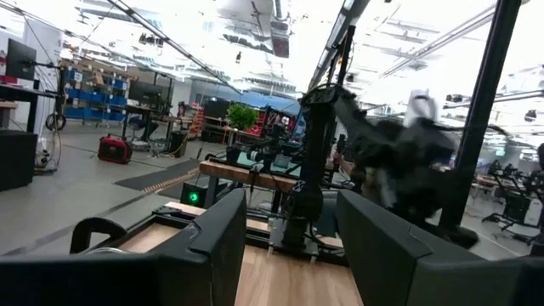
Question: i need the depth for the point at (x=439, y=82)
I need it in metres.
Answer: Somewhere near 4.588 metres.

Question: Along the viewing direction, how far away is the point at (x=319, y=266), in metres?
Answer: 0.658 metres or so.

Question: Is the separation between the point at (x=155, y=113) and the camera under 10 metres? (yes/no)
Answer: yes

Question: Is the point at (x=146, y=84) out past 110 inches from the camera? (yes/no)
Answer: yes

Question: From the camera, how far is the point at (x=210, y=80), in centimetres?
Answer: About 553.0 centimetres from the camera.

